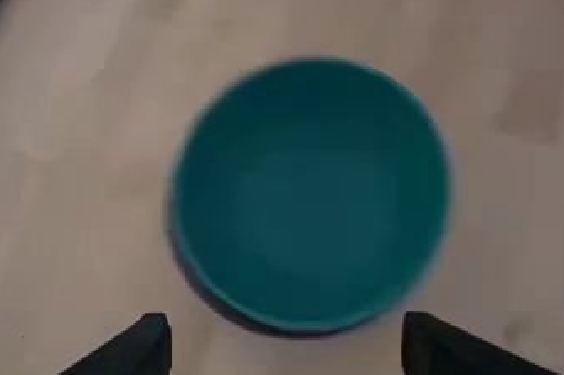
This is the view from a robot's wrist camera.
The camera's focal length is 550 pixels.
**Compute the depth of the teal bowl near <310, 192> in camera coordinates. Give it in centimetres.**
Roughly 33.0 cm.

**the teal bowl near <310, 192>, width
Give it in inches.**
Roughly 5.9 in.

